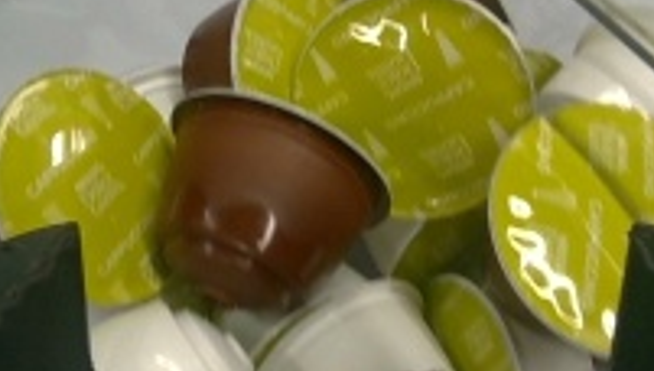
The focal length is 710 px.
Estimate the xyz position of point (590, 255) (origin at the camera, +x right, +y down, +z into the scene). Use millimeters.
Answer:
(50, 13, 136)

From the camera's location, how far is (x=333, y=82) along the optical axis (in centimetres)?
16.1

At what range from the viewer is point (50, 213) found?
13.9 centimetres

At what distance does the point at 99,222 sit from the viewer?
0.146 meters

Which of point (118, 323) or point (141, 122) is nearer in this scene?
point (118, 323)

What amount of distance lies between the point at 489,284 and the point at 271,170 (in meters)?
0.059

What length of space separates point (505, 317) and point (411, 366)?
2.4 cm

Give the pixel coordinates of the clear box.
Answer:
[89,4]

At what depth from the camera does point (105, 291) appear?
144 mm

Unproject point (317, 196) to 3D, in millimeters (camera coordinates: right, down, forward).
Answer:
(-2, 2, 140)

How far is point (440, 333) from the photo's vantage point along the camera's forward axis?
0.176 metres

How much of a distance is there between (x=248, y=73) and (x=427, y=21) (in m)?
0.040

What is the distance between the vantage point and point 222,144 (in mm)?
140

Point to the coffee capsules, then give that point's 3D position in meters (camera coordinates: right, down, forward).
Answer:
[268,200], at (-0.012, 0.003, 0.137)

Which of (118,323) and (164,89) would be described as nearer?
(118,323)

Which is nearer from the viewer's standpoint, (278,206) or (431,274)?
(278,206)

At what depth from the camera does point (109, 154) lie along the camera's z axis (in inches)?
5.95

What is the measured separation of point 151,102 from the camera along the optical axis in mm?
182

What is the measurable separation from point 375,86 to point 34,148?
7.3 centimetres
